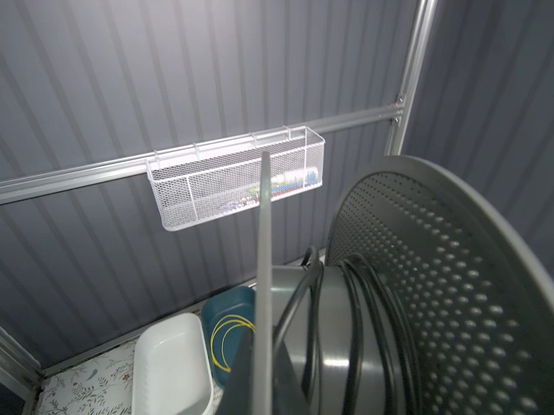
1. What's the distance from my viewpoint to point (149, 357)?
58.3cm, roughly.
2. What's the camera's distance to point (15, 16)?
32.0cm or so.
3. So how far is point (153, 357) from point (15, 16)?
Just about 69.1cm.
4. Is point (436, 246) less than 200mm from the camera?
yep
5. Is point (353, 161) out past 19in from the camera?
yep
